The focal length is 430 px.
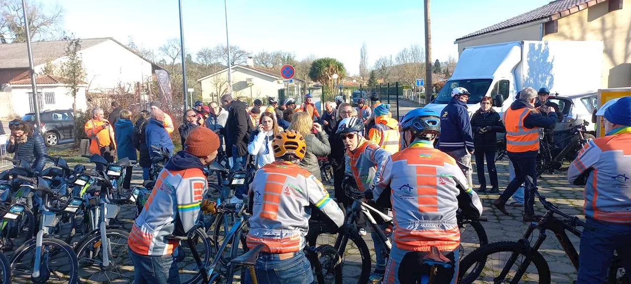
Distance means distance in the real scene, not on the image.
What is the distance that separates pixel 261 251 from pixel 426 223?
1.06 meters

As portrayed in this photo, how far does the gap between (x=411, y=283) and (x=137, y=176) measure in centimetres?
947

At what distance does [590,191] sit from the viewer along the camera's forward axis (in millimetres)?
3139

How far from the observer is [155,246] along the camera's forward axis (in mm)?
3062

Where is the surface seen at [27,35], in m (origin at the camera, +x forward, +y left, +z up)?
(12.78, 8.52, 3.16)

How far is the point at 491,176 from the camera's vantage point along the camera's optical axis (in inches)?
312

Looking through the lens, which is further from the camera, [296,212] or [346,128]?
[346,128]

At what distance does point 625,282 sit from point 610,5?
1885cm

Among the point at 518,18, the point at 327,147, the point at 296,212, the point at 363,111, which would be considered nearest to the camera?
the point at 296,212

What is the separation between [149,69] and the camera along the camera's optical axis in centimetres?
4941

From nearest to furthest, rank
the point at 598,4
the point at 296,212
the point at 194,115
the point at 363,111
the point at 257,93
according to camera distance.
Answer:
the point at 296,212
the point at 194,115
the point at 363,111
the point at 598,4
the point at 257,93

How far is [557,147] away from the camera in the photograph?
365 inches

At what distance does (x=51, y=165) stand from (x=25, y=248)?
994 centimetres

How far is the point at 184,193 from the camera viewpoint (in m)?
3.03

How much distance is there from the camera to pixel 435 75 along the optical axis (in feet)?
192

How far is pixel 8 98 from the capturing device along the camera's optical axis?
118 ft

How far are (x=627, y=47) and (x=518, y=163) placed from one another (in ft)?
53.3

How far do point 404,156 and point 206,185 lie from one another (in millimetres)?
1492

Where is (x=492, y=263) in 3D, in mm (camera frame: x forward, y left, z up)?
(3656, -1496, -1028)

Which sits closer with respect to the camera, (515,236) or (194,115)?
(515,236)

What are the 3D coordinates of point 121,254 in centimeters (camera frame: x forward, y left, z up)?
(454, 204, -118)

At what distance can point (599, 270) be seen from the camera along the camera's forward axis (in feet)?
10.1

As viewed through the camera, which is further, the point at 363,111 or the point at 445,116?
the point at 363,111
